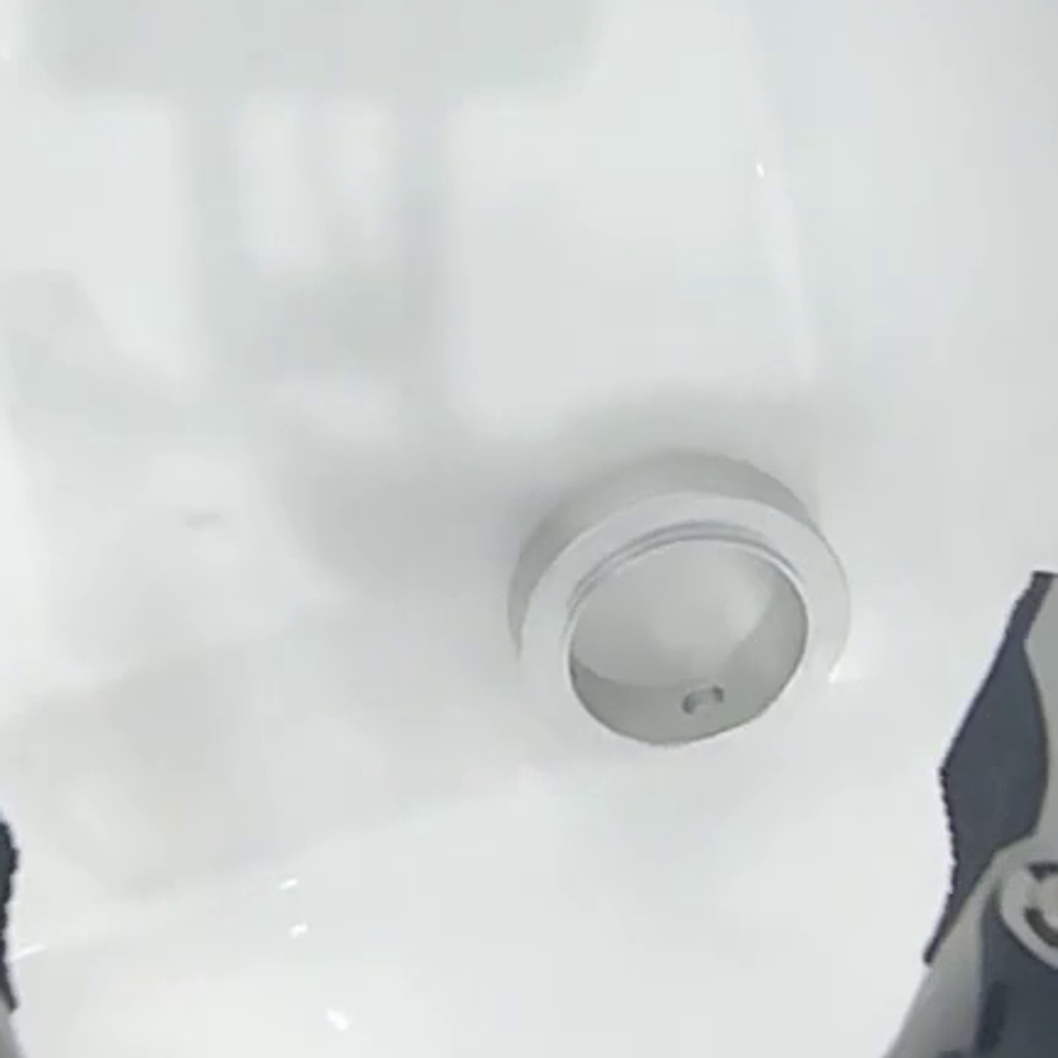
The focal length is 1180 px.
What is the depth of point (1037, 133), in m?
0.152
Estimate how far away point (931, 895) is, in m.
0.223
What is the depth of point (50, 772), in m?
0.195
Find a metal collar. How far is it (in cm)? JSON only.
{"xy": [679, 515], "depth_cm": 16.4}
